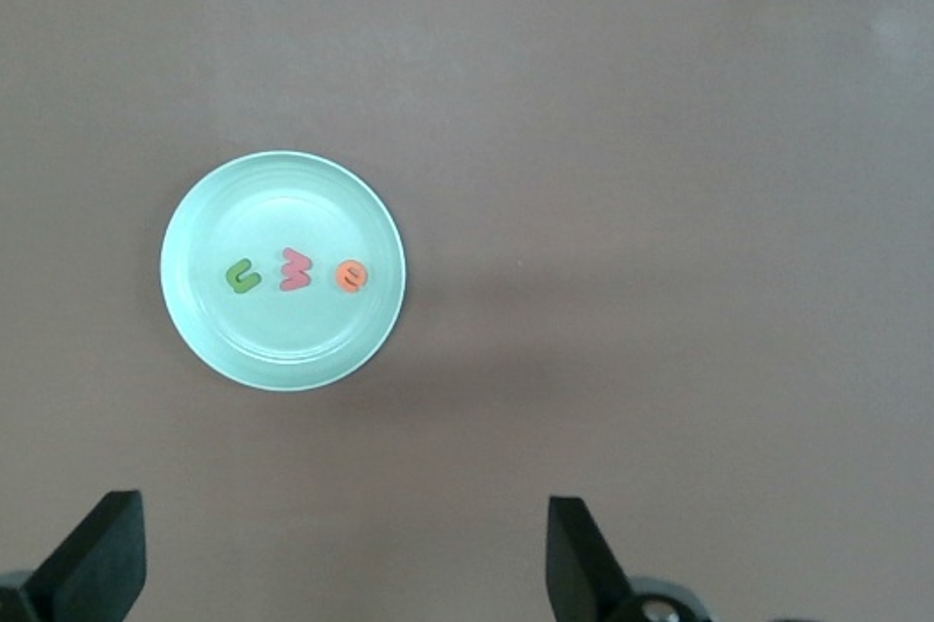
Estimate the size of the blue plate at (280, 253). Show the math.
True size ≈ 19.8 cm
Opposite edges: (196, 185), (369, 357)
Apparent size = √((369 - 196)² + (357 - 185)²) = 244 px
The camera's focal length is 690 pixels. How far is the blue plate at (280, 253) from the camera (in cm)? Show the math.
Depth = focal length · true size / apparent size = 690 · 19.8 / 244 = 56.0 cm
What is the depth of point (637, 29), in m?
0.553
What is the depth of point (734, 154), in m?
0.569
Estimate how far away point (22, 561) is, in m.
0.620
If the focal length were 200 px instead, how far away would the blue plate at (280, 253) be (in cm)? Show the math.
Depth = focal length · true size / apparent size = 200 · 19.8 / 244 = 16.2 cm
